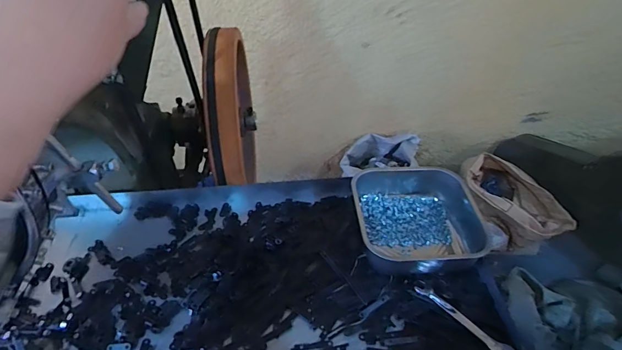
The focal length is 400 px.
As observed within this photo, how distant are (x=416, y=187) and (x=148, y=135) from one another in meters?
0.479

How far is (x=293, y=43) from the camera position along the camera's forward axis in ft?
4.357

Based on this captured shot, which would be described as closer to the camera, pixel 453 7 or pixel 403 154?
pixel 453 7

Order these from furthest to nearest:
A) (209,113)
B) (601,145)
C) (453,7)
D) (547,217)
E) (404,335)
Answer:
(601,145), (547,217), (453,7), (209,113), (404,335)

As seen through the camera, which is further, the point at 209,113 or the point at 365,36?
the point at 365,36

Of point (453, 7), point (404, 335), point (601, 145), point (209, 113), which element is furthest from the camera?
point (601, 145)

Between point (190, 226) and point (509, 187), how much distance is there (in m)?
1.345

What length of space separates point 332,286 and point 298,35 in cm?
97.0

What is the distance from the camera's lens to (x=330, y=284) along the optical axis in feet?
1.844

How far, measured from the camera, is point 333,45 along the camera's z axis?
1355 millimetres

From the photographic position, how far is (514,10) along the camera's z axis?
1.305 metres

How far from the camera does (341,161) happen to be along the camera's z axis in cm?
159.9

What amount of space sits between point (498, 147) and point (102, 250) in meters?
1.581

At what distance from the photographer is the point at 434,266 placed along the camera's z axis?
1.810ft

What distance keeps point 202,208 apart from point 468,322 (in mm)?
435

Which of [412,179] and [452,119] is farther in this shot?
[452,119]

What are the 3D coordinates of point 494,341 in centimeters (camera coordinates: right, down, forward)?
(22.9, 20.8, 49.9)

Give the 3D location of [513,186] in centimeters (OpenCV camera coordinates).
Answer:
(78.7, 4.6, 155.5)

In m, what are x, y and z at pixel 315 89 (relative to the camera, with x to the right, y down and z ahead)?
(0.015, -0.314, 1.473)

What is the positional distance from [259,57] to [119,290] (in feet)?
3.157

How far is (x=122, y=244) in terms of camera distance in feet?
2.029

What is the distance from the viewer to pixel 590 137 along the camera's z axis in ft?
5.627

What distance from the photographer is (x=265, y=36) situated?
50.83 inches
